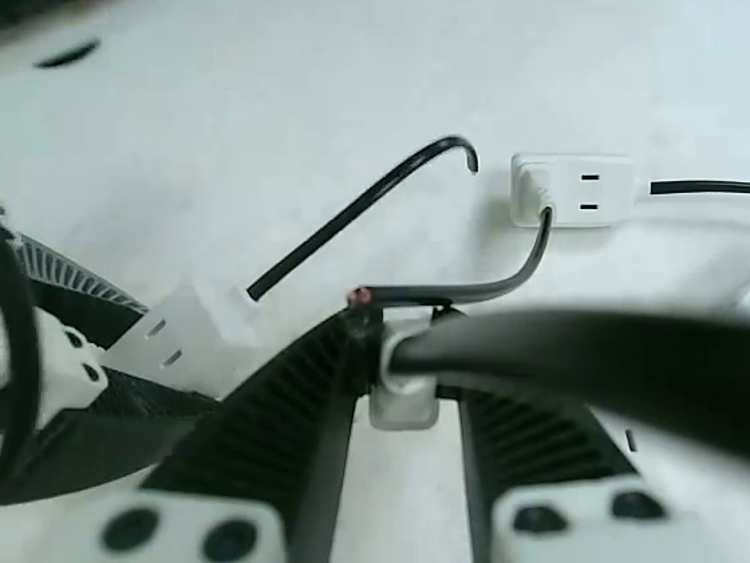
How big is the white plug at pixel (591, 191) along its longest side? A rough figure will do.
5 centimetres.
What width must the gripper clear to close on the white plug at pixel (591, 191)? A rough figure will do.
3 centimetres.
